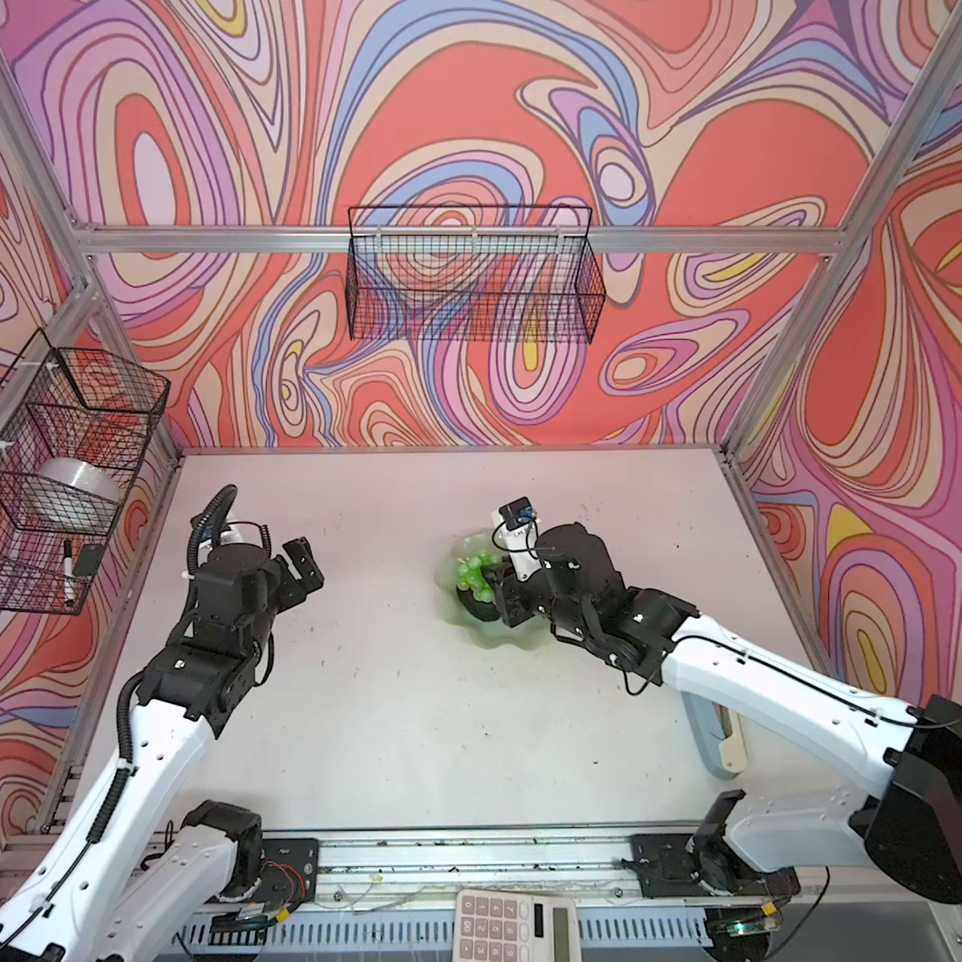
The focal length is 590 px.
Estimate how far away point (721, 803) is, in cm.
70.7
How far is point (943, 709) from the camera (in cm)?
43.9
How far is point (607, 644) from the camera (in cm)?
57.1
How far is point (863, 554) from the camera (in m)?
0.934
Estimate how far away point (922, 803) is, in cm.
39.5
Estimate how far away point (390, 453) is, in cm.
127.8
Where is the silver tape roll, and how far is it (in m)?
(95, 487), 0.747 m
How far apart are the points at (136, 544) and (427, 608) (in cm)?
58.9
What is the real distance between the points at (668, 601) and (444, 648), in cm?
42.0
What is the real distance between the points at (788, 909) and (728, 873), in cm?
14.8
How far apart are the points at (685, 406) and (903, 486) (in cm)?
45.1
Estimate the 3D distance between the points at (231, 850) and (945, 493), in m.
0.968
